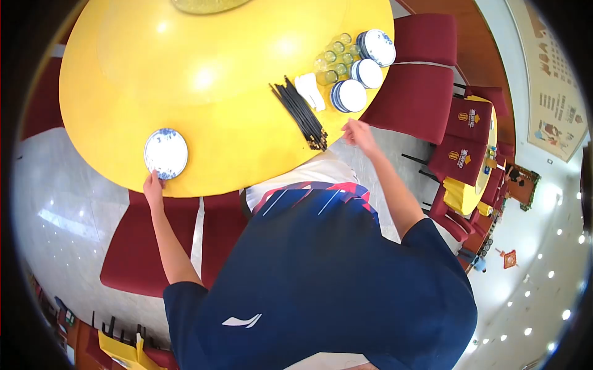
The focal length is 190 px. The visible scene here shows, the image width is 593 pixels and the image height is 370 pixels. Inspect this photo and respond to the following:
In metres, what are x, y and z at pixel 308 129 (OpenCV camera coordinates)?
(0.007, -0.208, 0.636)

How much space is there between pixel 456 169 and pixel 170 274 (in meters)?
2.040

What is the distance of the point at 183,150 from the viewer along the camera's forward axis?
48.6 centimetres

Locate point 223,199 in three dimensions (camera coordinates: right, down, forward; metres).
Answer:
(-0.367, 0.044, 0.784)

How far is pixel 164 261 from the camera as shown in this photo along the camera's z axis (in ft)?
1.161

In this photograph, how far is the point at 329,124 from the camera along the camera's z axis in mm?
657

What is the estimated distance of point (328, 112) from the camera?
63.7 cm

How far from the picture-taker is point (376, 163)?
480 millimetres

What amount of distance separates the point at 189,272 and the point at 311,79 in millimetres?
660

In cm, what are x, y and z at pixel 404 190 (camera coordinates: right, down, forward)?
(24.2, 0.3, 42.7)

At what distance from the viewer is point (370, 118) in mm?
753

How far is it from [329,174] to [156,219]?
54.1cm

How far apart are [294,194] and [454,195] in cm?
215.3

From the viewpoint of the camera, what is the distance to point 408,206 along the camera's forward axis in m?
0.405

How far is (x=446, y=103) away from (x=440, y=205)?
5.928 ft

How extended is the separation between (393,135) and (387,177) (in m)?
1.564

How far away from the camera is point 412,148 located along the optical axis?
1.970 meters

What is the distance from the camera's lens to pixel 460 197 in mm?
1565
